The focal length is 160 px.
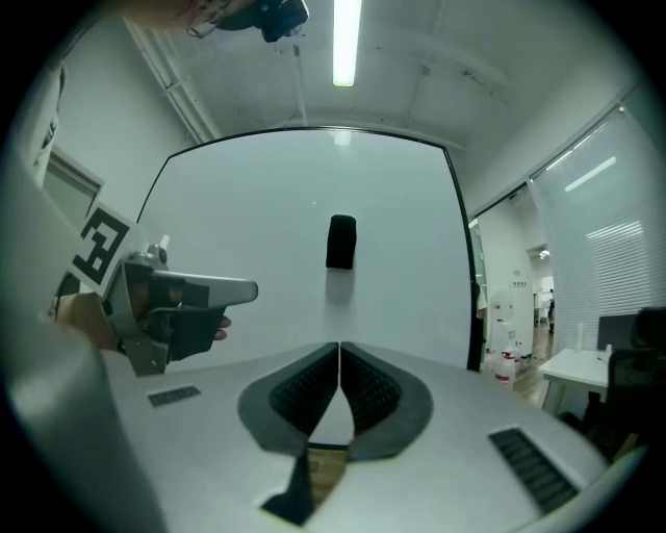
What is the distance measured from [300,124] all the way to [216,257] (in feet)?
7.288

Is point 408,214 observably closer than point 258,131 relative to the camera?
Yes

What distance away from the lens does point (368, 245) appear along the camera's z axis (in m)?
0.327

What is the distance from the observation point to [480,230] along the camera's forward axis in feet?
5.094

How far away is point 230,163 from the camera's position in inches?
14.87

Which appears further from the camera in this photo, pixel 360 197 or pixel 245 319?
pixel 360 197

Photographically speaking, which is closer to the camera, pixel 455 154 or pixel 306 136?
pixel 306 136

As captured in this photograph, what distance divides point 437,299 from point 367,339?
0.175 m

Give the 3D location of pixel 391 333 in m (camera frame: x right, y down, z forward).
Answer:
(0.112, 0.137, 0.289)

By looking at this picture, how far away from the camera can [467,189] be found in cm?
166.8

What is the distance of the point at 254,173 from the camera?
14.44 inches

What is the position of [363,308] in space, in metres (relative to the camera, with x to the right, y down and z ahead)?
(0.056, 0.086, 0.300)

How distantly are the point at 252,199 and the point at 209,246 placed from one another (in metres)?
0.158

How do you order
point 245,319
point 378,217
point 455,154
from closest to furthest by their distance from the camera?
1. point 245,319
2. point 378,217
3. point 455,154

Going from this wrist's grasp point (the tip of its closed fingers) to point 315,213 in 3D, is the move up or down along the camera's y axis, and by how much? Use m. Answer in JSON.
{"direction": "up", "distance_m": 0.167}

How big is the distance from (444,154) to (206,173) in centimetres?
77.2

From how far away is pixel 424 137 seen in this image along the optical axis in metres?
1.587

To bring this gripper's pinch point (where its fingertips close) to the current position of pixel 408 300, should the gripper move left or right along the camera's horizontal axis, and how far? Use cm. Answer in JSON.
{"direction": "right", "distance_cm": 15.7}

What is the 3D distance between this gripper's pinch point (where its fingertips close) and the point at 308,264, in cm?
22.3

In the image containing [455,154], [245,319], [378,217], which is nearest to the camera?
[245,319]

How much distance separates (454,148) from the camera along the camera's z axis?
1637mm

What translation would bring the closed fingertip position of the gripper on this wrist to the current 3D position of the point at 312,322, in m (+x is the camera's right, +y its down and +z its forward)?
(-0.037, 0.059, 0.188)

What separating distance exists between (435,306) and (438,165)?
16.29 inches

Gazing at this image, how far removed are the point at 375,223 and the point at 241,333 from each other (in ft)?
1.227

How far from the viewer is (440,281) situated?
0.311 metres

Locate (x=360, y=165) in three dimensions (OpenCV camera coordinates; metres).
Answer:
(0.066, -0.263, 0.370)

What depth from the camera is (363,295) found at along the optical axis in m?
0.305
